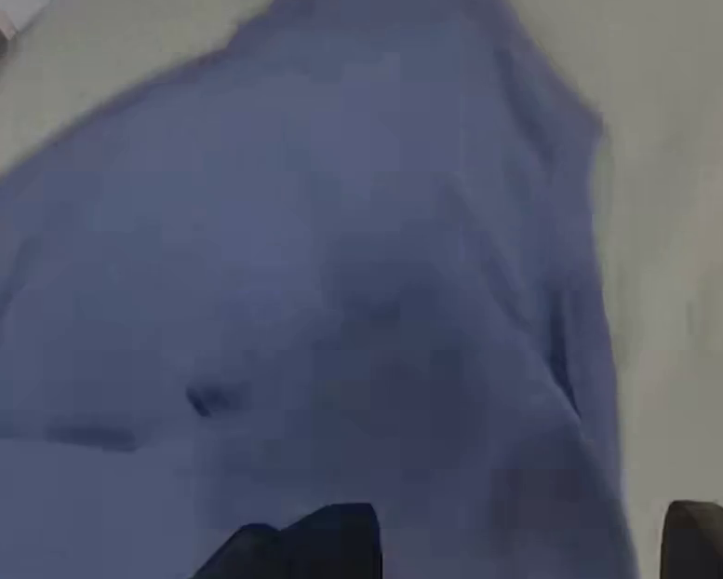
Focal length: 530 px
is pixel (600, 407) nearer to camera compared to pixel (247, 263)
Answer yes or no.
yes
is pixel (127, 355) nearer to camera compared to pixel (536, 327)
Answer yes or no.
no
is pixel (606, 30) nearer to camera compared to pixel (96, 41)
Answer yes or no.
yes
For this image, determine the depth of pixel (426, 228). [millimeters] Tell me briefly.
In this image, the depth of pixel (426, 228) is roughly 255 millimeters.
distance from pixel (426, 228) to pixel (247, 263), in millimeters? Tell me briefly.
The segment joining pixel (426, 228) and pixel (247, 263) has a length of 100 millimeters.
